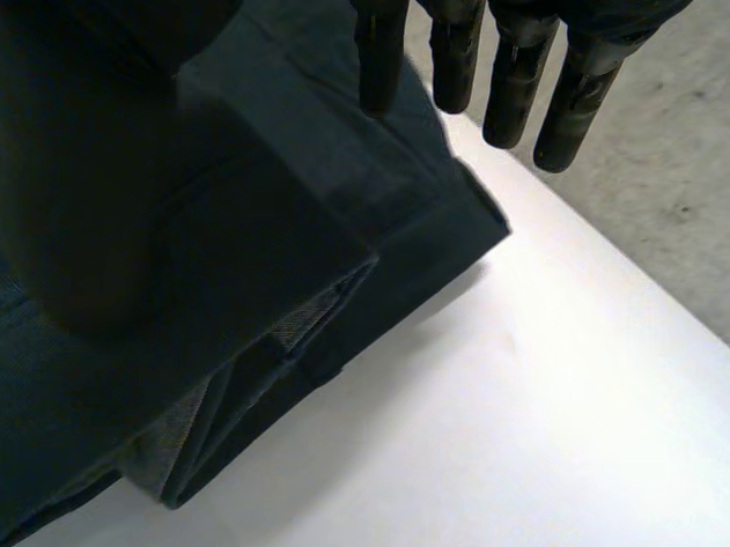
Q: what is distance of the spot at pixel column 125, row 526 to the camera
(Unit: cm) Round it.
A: about 13 cm
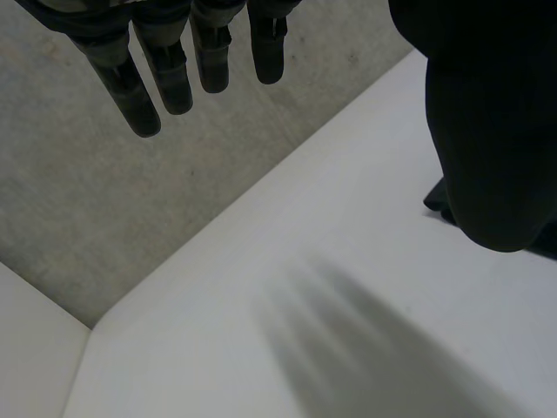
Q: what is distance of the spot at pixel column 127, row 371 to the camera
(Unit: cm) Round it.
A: about 43 cm
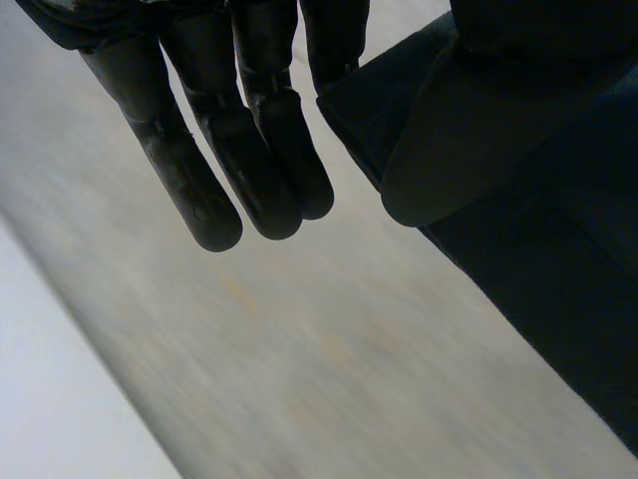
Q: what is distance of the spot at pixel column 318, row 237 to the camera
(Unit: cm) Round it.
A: about 57 cm
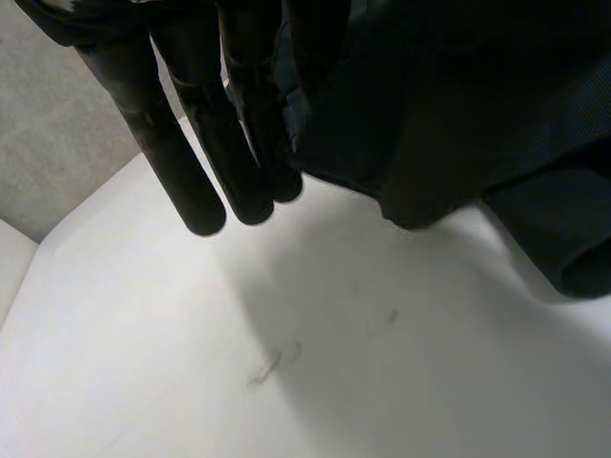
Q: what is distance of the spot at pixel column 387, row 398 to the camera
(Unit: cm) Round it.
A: about 11 cm
